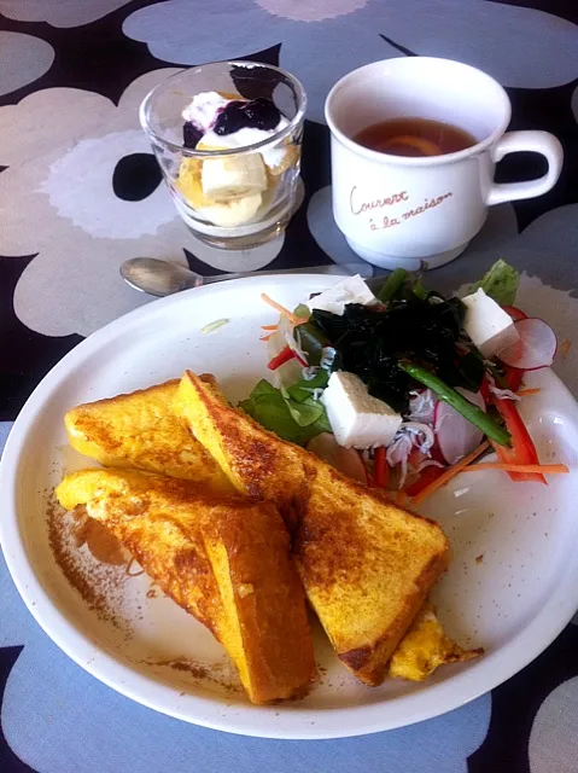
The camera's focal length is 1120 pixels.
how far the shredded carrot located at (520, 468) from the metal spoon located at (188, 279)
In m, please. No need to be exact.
Roughly 0.18 metres
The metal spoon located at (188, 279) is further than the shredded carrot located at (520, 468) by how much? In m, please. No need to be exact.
Roughly 0.08 metres
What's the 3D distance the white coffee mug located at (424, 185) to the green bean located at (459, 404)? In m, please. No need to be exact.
Roughly 0.10 metres
